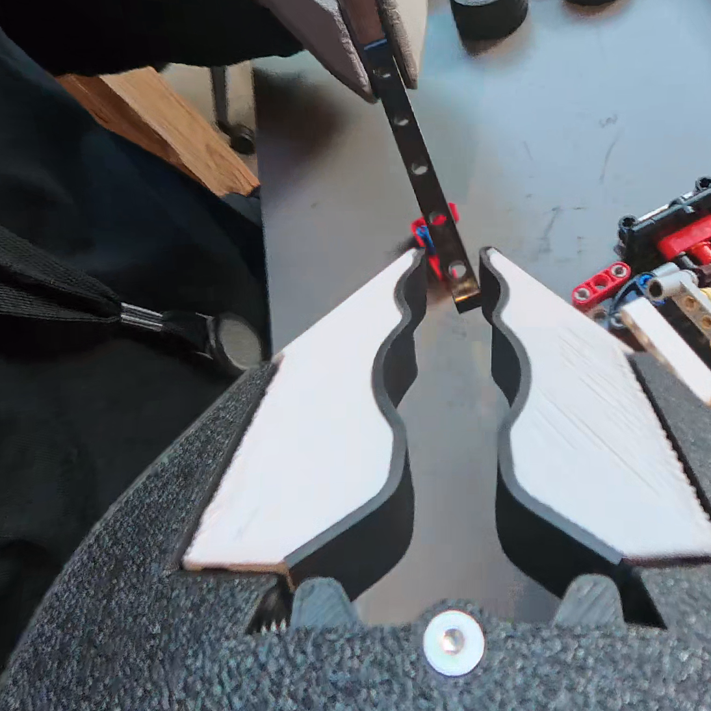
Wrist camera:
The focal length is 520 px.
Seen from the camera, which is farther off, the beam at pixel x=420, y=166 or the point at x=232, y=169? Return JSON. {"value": "point at x=232, y=169"}
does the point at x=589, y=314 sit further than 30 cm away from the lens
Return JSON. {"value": false}
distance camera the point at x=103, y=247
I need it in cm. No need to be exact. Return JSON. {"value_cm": 23}
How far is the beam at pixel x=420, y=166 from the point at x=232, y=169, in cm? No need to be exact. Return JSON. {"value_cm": 108}
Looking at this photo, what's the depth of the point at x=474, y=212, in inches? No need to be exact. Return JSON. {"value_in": 9}
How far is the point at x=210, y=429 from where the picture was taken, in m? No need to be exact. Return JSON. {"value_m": 0.09}
